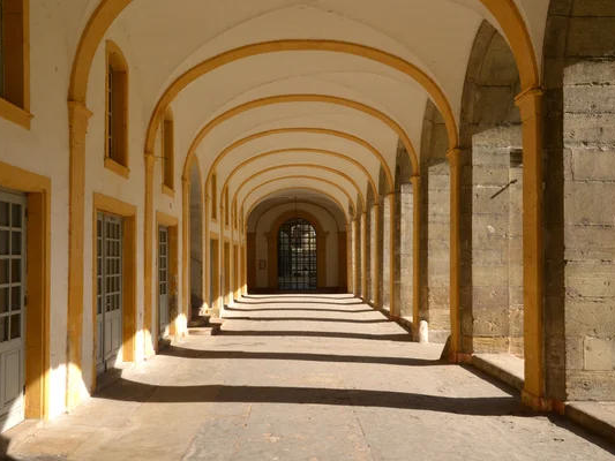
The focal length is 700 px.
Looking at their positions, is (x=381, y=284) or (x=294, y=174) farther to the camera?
(x=294, y=174)

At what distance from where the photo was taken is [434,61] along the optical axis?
9961 millimetres

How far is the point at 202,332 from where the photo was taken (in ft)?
44.7

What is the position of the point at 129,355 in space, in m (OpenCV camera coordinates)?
(-2.36, 1.66, 9.27)

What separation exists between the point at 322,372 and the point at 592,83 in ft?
15.4

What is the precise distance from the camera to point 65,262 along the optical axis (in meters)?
6.40

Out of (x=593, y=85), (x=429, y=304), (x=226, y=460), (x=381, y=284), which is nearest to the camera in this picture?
(x=226, y=460)

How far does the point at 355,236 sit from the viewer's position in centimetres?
2797

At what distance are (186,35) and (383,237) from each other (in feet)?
39.9

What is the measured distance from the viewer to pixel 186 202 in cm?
1371

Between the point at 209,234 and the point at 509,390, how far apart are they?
1140 centimetres

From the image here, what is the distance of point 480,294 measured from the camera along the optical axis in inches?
380

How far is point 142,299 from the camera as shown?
9751 mm

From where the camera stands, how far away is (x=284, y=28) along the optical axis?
32.8ft

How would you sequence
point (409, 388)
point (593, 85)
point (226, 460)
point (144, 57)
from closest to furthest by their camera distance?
point (226, 460) → point (593, 85) → point (409, 388) → point (144, 57)

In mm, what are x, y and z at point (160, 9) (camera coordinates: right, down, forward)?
(-1848, -2786, 8808)

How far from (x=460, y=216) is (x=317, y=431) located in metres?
4.86

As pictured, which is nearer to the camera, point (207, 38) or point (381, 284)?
point (207, 38)

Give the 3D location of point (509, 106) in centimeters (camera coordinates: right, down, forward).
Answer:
(279, -171, 975)

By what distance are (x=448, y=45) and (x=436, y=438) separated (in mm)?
5868

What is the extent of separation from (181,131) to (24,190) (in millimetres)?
7785

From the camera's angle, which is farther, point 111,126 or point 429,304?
point 429,304

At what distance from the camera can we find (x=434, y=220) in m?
12.8
